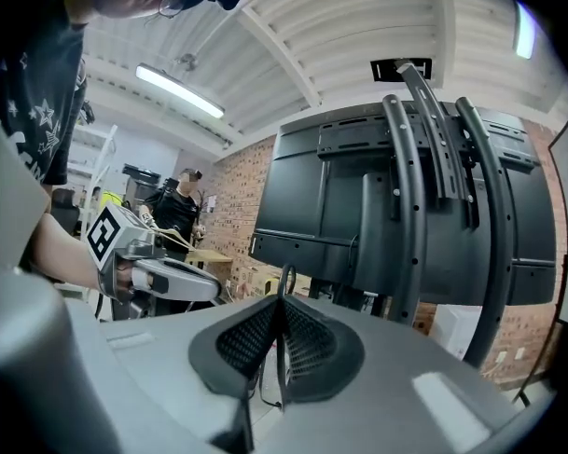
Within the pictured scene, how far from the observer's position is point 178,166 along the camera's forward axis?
126.76 inches

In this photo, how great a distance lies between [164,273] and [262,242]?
371 mm

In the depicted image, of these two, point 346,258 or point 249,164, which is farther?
point 249,164

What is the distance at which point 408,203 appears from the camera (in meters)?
0.198

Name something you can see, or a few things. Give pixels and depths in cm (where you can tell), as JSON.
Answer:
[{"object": "stand", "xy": [407, 206], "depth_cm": 20.2}, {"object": "cable", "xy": [285, 278]}, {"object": "person", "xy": [178, 212]}]

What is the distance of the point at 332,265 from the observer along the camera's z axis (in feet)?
1.174

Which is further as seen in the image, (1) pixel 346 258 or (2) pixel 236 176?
(2) pixel 236 176

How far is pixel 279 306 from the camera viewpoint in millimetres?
104

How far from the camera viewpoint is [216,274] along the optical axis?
1.863m

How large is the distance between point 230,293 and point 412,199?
6.304 feet

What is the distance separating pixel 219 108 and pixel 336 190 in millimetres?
1834

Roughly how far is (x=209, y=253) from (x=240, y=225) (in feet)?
1.947

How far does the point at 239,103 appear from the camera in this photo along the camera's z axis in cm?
154.7

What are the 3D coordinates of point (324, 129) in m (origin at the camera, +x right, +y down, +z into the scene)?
(0.123, -0.301, 0.372)

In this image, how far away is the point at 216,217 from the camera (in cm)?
207.8

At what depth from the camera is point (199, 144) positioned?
6.790ft

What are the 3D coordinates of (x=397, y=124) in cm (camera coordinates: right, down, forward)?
(25.1, -22.7, 21.7)
